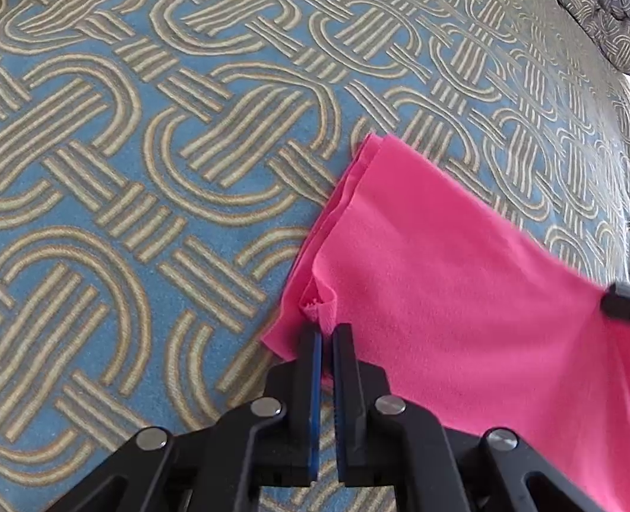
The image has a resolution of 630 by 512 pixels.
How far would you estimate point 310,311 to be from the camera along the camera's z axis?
124mm

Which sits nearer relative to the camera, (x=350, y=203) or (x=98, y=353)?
(x=98, y=353)

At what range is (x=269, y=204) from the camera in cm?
13.5

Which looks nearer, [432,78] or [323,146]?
[323,146]

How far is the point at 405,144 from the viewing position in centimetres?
16.7

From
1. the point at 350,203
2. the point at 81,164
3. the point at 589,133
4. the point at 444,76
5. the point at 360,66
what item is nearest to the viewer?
the point at 81,164

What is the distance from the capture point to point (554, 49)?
32.4 cm

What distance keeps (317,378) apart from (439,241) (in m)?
0.094

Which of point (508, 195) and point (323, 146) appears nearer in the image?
point (323, 146)

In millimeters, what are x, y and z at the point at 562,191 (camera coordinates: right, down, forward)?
(184, -47, 224)

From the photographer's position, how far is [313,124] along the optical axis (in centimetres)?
15.4

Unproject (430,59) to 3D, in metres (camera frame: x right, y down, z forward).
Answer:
(0.076, -0.130, 0.208)

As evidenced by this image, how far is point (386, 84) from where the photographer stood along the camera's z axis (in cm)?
18.2

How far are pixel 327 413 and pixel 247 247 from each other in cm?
6.4

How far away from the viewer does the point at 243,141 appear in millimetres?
139

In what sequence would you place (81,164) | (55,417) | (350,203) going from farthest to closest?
(350,203)
(81,164)
(55,417)

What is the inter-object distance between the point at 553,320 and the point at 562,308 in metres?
0.013

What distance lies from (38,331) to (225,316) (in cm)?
6.4

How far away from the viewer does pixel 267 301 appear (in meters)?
0.124

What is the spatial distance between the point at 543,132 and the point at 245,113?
9.25 inches

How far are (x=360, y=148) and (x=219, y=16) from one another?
0.102 meters

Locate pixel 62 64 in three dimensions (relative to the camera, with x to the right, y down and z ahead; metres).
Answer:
(-0.113, -0.084, 0.116)

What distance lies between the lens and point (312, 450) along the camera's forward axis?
7.0cm
